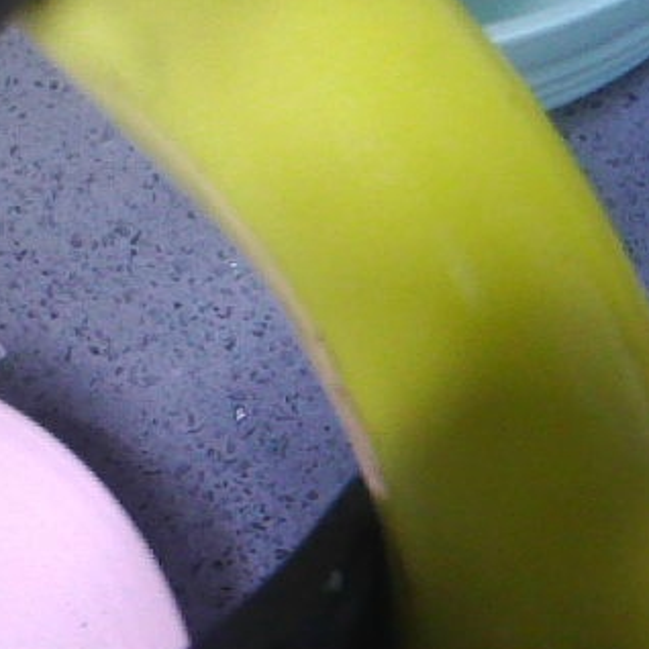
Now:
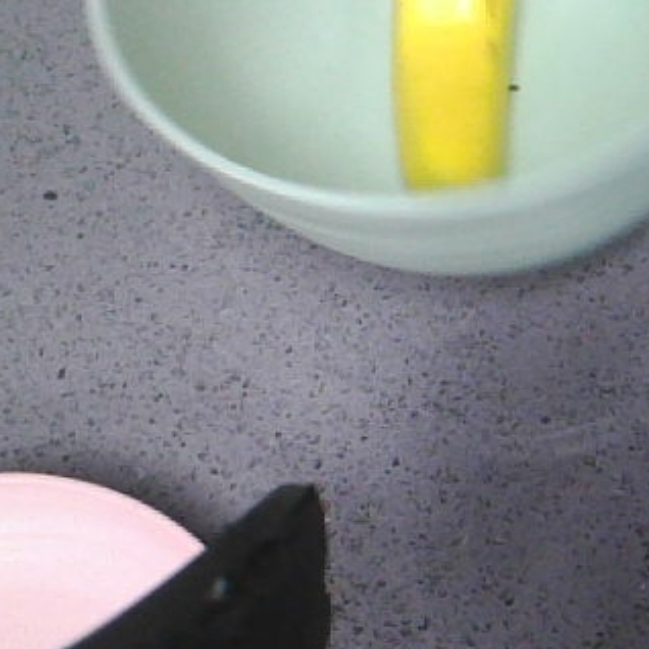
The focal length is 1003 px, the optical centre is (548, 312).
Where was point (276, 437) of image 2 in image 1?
[175, 309]
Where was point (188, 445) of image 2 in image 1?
[61, 317]
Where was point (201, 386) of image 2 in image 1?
[76, 241]
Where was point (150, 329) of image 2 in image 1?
[9, 166]
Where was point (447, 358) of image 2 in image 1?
hidden
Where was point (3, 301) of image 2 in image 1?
out of view
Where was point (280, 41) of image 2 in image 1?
out of view
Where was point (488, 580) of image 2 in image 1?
hidden
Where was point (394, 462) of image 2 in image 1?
hidden
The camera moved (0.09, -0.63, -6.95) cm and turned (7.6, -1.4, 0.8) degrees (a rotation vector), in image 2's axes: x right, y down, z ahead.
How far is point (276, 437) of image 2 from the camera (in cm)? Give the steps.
Same point in image 1: (175, 309)
Lens distortion: small
Corrected for the turn = (175, 309) rotated by (-7.6, 1.4, -0.8) degrees = (200, 447)
Disparity in x = 200 - 276 = -76 px
Pixels from centre = 200 - 548 = -348 px
Depth = (focal length * move right - pixels from centre * move ahead) / disparity = (1003 * 0.09 - (-348) * (-6.95)) / (-76) = (90.27 - 2418.6) / (-76) = -2328.33 / (-76) = 30.6 cm
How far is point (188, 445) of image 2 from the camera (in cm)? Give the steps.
Same point in image 1: (61, 317)
Lens distortion: small
Corrected for the turn = (61, 317) rotated by (-7.6, 1.4, -0.8) degrees = (87, 457)
Disparity in x = 87 - 188 = -101 px
Pixels from centre = 87 - 548 = -461 px
Depth = (focal length * move right - pixels from centre * move ahead) / disparity = (1003 * 0.09 - (-461) * (-6.95)) / (-101) = (90.27 - 3203.95) / (-101) = -3113.68 / (-101) = 30.8 cm
